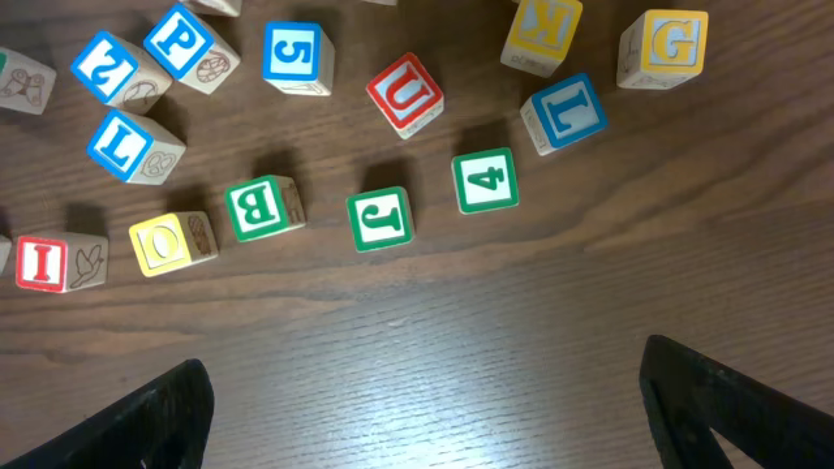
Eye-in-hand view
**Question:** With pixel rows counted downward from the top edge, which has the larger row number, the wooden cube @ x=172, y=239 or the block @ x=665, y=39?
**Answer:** The wooden cube

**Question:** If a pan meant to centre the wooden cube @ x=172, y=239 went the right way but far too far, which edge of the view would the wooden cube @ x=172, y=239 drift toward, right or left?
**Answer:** Right

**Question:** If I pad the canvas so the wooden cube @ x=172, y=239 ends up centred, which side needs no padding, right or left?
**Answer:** Right

